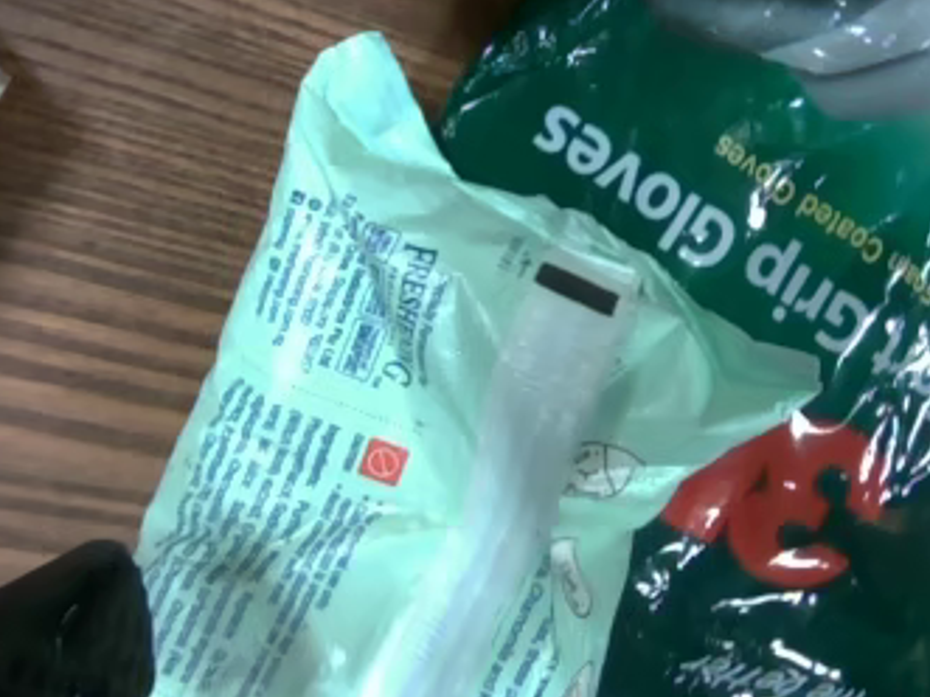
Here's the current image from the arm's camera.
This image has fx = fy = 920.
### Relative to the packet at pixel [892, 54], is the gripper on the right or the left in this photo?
Left

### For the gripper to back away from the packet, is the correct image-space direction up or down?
Down

